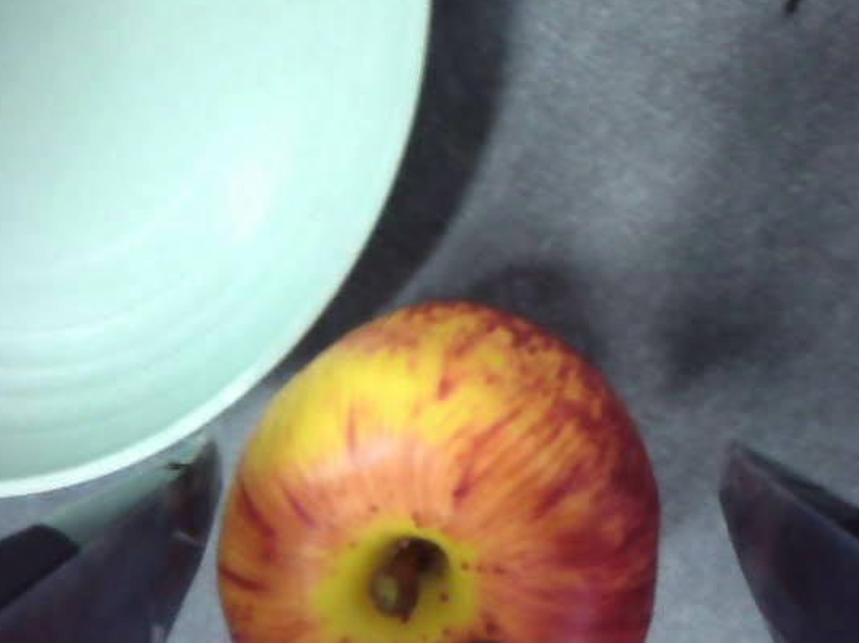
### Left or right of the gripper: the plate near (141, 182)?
Left

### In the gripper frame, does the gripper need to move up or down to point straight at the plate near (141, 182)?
Up

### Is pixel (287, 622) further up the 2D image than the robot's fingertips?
No

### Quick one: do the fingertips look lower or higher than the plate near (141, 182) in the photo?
Lower

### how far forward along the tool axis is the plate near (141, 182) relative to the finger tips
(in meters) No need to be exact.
About 0.05 meters

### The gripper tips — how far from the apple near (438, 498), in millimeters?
About 39 millimeters

